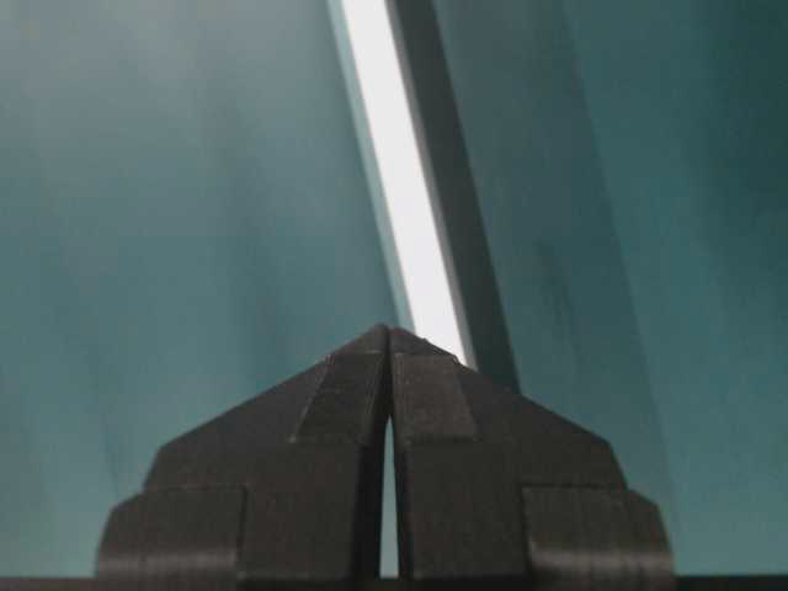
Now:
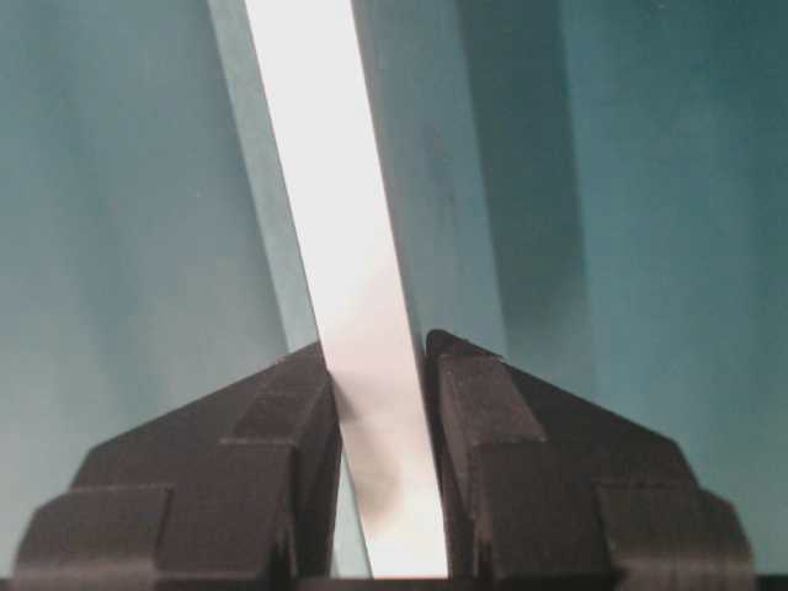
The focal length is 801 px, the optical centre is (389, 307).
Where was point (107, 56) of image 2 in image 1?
[281, 182]
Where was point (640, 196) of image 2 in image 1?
[738, 273]
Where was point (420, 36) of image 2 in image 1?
[530, 150]
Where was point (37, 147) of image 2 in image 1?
[222, 256]
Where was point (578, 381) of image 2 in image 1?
[699, 454]
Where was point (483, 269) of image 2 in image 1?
[597, 346]
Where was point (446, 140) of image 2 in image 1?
[557, 234]
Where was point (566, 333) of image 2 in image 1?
[683, 406]
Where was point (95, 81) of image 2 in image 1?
[270, 202]
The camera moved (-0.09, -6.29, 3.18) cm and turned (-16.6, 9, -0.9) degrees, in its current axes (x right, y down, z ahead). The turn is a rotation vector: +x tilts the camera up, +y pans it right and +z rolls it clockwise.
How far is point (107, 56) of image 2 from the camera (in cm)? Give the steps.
Same point in image 1: (281, 182)
Lens distortion: small
Without the rotation = (281, 182) rotated by (16.6, -9, 0.9) degrees = (135, -88)
Disparity in y = -88 − 56 = -144 px
Pixels from centre = -88 − 307 = -395 px
Depth = (focal length × move down − pixels from centre × move ahead) ÷ disparity = (801 × (-6.29) − (-395) × 3.18) ÷ (-144) = (-5038.29 − (-1256.1)) ÷ (-144) = -3782.19 ÷ (-144) = 26.3 cm
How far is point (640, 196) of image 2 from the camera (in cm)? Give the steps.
Same point in image 1: (738, 273)
Lens distortion: small
Without the rotation = (738, 273) rotated by (16.6, -9, 0.9) degrees = (613, 44)
Disparity in y = 44 − 196 = -152 px
Pixels from centre = 44 − 307 = -263 px
Depth = (focal length × move down − pixels from centre × move ahead) ÷ disparity = (801 × (-6.29) − (-263) × 3.18) ÷ (-152) = (-5038.29 − (-836.34)) ÷ (-152) = -4201.95 ÷ (-152) = 27.6 cm
